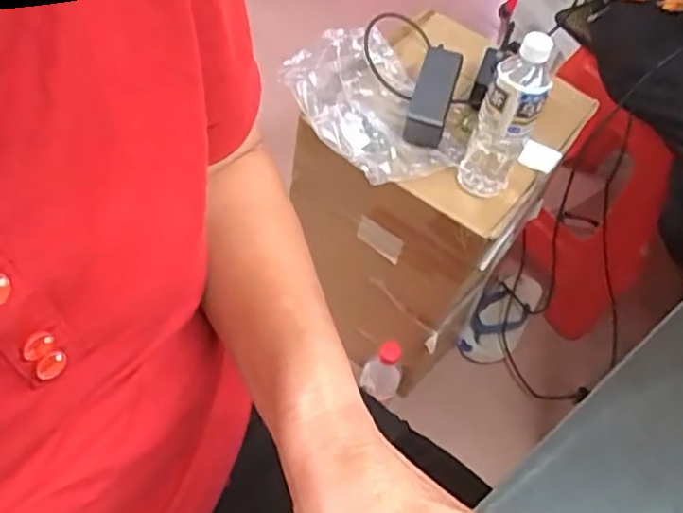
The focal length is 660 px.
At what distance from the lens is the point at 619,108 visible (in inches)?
36.64

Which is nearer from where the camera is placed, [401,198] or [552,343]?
[401,198]

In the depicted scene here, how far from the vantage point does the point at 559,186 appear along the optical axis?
3.757 ft

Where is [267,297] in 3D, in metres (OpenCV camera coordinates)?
(-0.034, 0.019, 0.306)

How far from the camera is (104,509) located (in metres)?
0.322

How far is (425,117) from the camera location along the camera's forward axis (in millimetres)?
822

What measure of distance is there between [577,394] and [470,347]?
0.651 feet

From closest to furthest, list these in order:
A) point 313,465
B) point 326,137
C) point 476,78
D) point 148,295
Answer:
point 313,465 < point 148,295 < point 326,137 < point 476,78

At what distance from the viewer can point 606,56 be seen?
923 millimetres

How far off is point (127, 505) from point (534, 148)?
0.695 meters

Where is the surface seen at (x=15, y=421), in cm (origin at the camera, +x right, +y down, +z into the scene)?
(-13.3, 6.7, 27.0)

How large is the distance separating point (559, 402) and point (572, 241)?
11.12 inches

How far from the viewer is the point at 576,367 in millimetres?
1171

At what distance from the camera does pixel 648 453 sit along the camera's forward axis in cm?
35.2

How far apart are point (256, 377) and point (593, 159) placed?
33.56 inches

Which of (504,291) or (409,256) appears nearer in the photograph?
(409,256)

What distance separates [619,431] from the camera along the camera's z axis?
1.174 ft

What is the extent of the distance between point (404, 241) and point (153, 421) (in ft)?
1.879

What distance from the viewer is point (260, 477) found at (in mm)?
552

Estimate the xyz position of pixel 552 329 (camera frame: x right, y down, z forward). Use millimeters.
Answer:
(392, 136, 1227)

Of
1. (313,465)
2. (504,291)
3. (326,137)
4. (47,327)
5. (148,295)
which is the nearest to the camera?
(313,465)

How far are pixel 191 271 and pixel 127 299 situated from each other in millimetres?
41

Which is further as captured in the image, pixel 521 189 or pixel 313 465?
pixel 521 189
